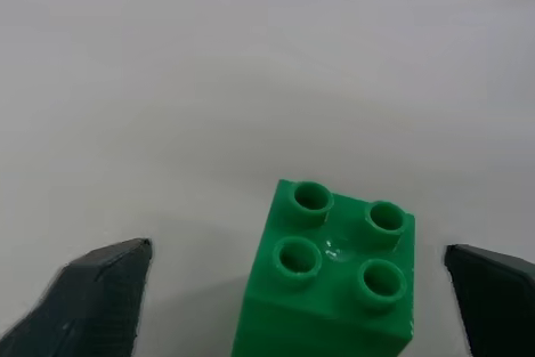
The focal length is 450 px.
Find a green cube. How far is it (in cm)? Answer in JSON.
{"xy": [325, 324], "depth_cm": 8.2}
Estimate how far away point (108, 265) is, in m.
0.078
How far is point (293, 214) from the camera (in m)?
0.091
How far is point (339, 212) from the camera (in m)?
0.095
